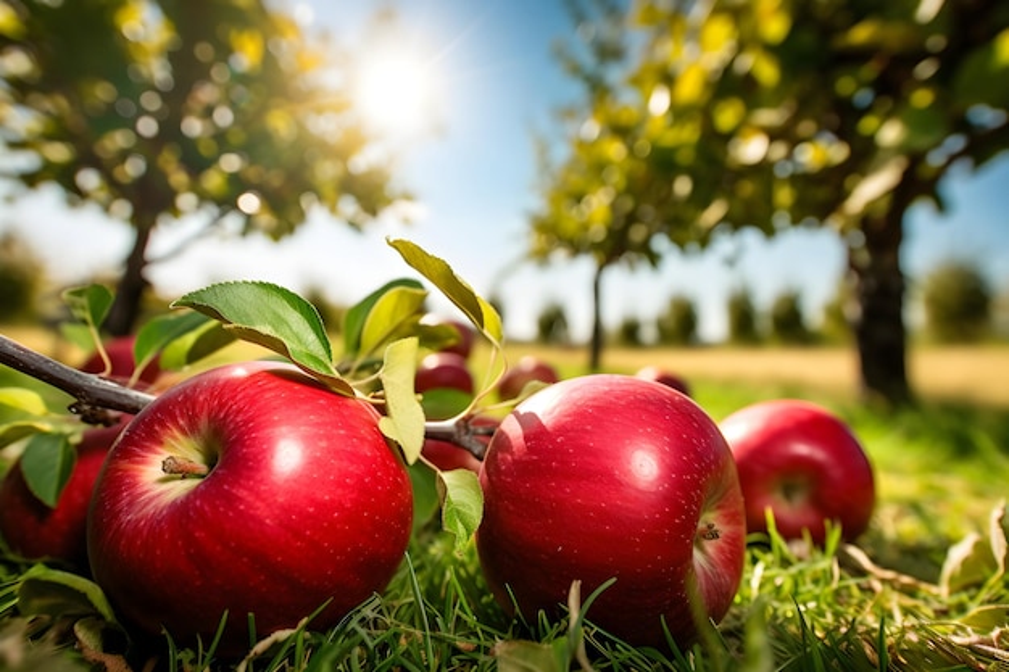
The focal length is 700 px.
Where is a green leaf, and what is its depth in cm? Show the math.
Location: (271, 324)
Opposite edges: (205, 287), (353, 390)
Size in pixels = sqrt((353 - 205)^2 + (390 - 287)^2) = 180 px
Real size: about 4.7 cm
Distance from the camera = focal length * real size / size in pixels = 700 * 4.7 / 180 = 18.3 cm
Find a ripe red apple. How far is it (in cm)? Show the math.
Location: (249, 506)
Opposite edges: (91, 545), (403, 468)
Size in pixels = sqrt((403 - 91)^2 + (545 - 468)^2) = 321 px
Real size: about 8.0 cm
Distance from the camera = focal length * real size / size in pixels = 700 * 8.0 / 321 = 17.4 cm
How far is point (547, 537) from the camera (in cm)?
18.2
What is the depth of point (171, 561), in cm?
16.8
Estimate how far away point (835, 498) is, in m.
0.264
